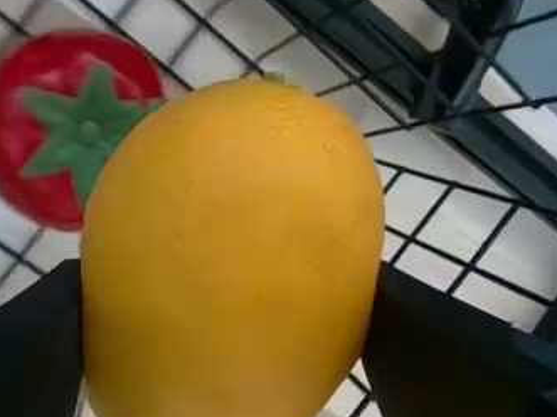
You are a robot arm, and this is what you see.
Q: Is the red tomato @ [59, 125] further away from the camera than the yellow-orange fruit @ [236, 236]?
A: Yes
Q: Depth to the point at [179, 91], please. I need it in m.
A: Approx. 0.229 meters
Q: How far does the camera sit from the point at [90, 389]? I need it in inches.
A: Approx. 3.7 inches
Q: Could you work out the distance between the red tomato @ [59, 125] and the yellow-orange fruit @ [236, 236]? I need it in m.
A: Approx. 0.100 meters
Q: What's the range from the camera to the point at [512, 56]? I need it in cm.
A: Approx. 27.8 centimeters
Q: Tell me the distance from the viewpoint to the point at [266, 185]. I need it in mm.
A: Approx. 82 millimeters
